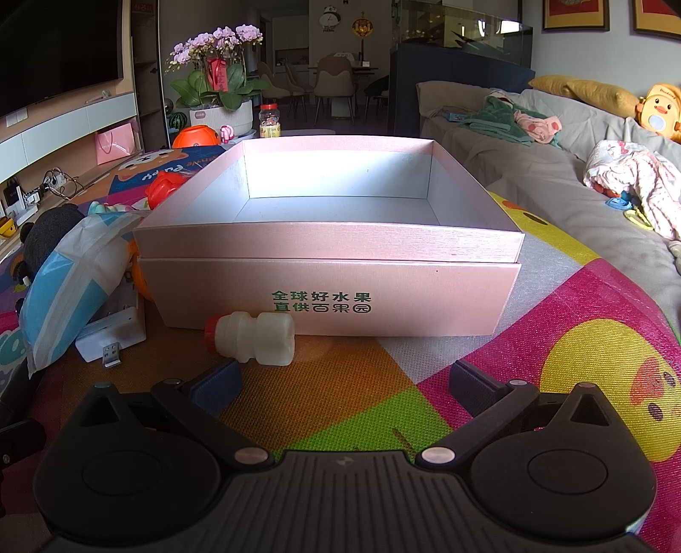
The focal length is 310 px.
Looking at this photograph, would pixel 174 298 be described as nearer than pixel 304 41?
Yes

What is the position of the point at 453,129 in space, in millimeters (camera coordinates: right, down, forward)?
(467, -676, 1202)

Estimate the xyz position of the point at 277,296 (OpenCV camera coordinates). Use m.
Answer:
(-0.033, 0.005, 0.151)

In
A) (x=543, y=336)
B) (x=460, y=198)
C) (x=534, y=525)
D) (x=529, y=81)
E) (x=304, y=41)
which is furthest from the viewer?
(x=304, y=41)

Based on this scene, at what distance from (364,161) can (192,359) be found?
9.05 inches

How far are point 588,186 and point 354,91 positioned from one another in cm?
332.7

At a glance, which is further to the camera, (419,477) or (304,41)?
(304,41)

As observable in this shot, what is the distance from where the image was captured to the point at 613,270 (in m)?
0.213

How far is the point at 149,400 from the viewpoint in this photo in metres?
0.076

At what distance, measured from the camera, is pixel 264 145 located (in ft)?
0.914

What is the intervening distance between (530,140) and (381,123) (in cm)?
247.1

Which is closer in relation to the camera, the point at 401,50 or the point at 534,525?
the point at 534,525

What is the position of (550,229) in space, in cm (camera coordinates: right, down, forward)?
(20.7, -5.7, 26.8)

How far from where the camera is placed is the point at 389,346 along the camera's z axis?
165 millimetres

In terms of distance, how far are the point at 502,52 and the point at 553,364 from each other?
2.407m

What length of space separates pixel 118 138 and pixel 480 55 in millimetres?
2614

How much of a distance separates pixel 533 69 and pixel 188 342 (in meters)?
2.444

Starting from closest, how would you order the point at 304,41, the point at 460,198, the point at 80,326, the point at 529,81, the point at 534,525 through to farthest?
the point at 534,525
the point at 80,326
the point at 460,198
the point at 529,81
the point at 304,41

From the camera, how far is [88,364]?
14.2cm

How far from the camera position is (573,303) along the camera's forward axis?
0.180 metres

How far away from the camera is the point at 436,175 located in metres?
0.269

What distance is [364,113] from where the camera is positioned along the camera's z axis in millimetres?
3570

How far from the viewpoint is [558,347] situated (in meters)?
0.156
